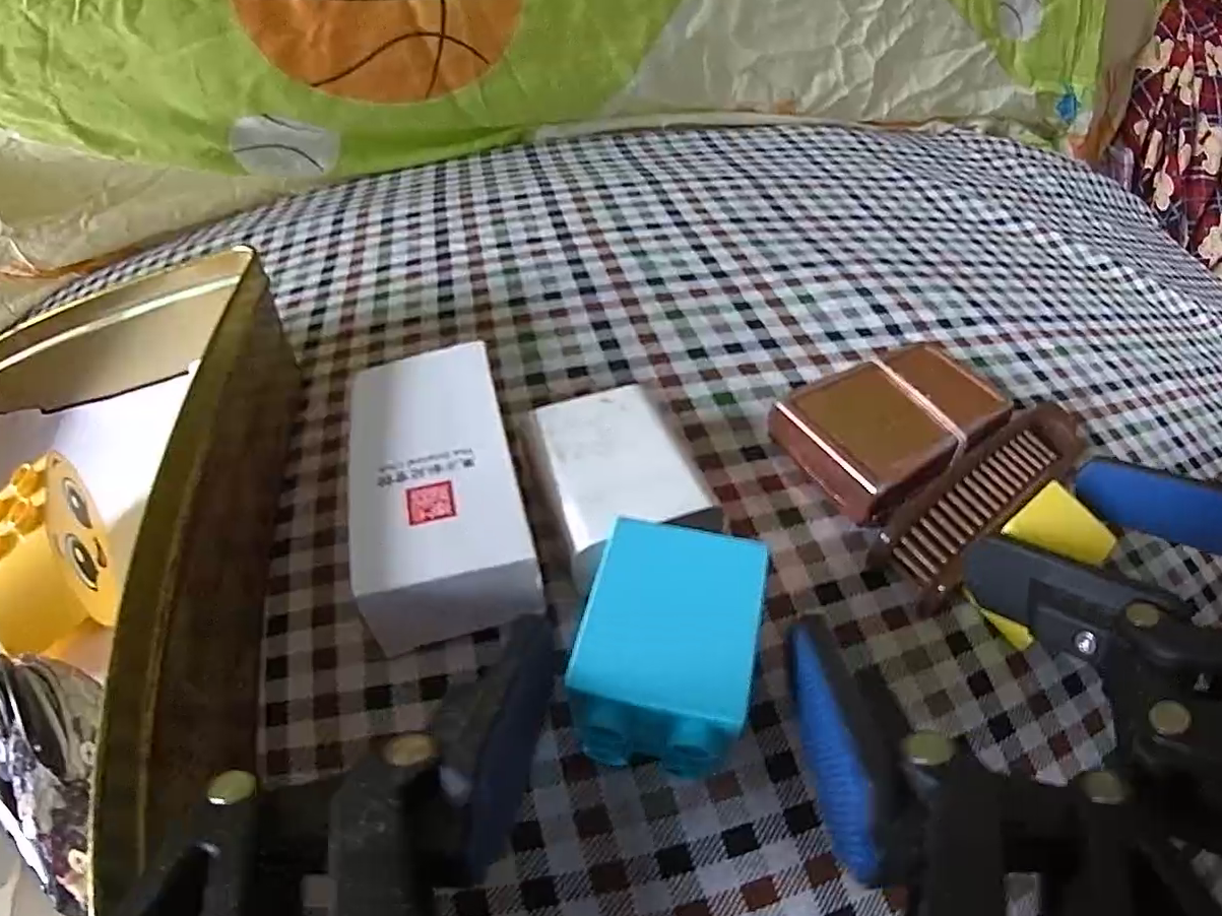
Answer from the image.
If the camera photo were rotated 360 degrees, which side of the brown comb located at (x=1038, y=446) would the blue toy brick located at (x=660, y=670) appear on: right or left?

Left

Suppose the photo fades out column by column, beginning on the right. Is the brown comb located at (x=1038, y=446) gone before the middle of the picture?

Yes

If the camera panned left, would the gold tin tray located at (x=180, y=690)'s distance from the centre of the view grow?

No

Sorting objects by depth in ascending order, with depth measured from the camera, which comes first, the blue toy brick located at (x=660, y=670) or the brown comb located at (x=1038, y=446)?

The blue toy brick

